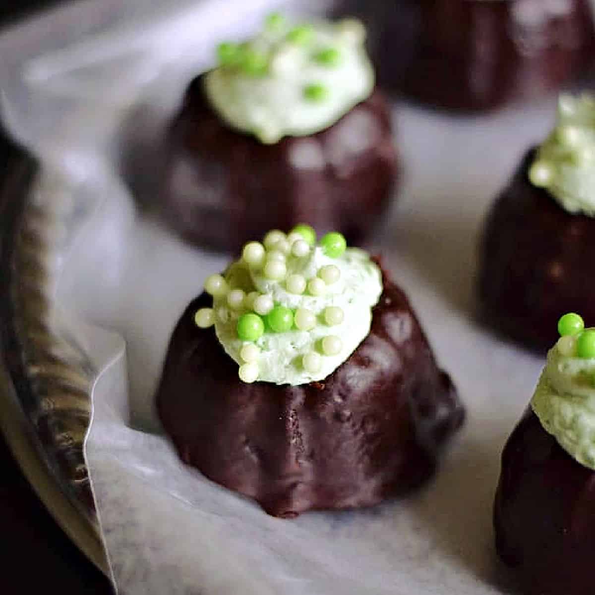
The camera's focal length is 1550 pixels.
farther from viewpoint the green frosting swirl @ <291, 79> vs the cauldron cake @ <307, 379>: The green frosting swirl
distance the cauldron cake @ <307, 379> to the green frosting swirl @ <291, 79>: 87 mm
the surface at <212, 152> observed depth: 363 mm
measured depth of the surface at <233, 433>: 307 mm
estimated depth of the surface at <69, 397>: 320 mm
the surface at <382, 330> depth (from camera): 310 mm
the surface at <69, 397> → the surface at <233, 433> length: 37 mm
the surface at <212, 152> to the surface at <382, 330> straight line: 76 mm
